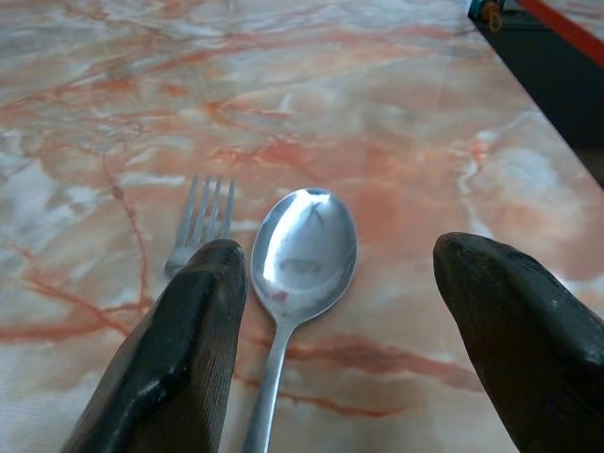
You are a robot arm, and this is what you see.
the depth at the silver spoon located at (304, 240)? (in mm) Digits only. Answer: 141
Point (540, 279) closer than 35 mm to the lens? (Y/N) Answer: N
In this picture, how far from the camera is point (372, 199)? (in mm) Digits only. Answer: 180
